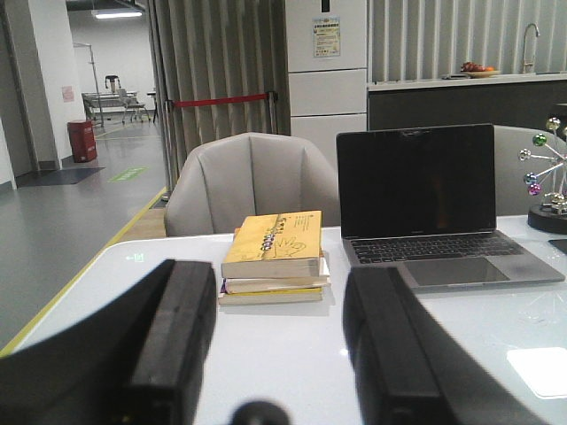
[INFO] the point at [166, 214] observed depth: 105.9 centimetres
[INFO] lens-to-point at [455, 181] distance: 83.1 centimetres
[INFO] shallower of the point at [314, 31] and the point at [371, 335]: the point at [371, 335]
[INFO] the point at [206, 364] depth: 51.5 centimetres
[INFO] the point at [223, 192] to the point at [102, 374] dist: 110.9 centimetres
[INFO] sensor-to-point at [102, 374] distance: 6.9 centimetres
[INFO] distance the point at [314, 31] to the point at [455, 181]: 253.4 centimetres
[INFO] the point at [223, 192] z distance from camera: 117.0 centimetres
